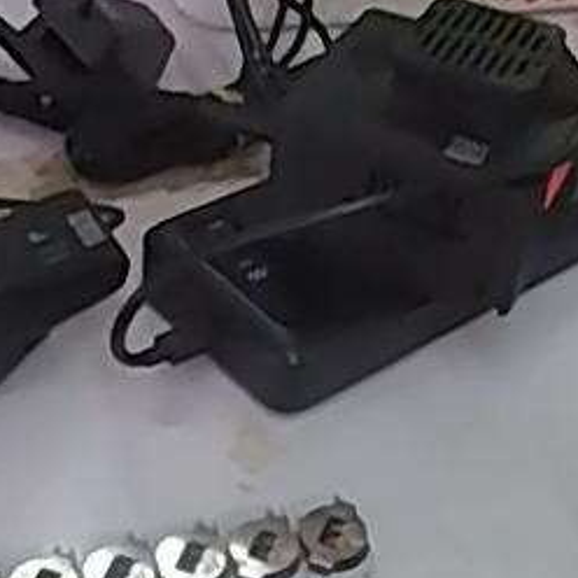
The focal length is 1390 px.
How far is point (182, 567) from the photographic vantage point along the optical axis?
1.102 feet

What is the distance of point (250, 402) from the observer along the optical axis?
38.8 cm

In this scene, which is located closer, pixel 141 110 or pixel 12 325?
pixel 12 325

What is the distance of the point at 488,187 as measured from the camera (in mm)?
366

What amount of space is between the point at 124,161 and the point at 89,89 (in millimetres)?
46

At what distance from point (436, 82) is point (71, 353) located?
12.7 centimetres

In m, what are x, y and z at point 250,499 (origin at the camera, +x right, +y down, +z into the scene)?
(-0.010, 0.055, 0.360)

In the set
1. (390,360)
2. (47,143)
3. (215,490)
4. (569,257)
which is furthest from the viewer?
(47,143)

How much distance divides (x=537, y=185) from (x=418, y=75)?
0.046 metres

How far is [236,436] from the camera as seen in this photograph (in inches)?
14.93

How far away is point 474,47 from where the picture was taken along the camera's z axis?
382 millimetres

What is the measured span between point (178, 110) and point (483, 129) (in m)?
0.128

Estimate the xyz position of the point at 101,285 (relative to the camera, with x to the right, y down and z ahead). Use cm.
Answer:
(-5.4, -0.1, 39.7)

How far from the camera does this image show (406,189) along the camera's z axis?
0.371 meters

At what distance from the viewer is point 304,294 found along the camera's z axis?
0.386 meters

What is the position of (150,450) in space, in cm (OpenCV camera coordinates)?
(-3.7, 4.4, 37.5)

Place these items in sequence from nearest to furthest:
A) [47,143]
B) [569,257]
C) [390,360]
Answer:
[390,360]
[569,257]
[47,143]

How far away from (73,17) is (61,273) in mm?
118

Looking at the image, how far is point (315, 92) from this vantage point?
40.4cm

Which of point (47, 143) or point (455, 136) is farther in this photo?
point (47, 143)

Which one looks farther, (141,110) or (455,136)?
(141,110)

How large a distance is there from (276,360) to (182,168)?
12.5 centimetres

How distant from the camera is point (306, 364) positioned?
0.384 m
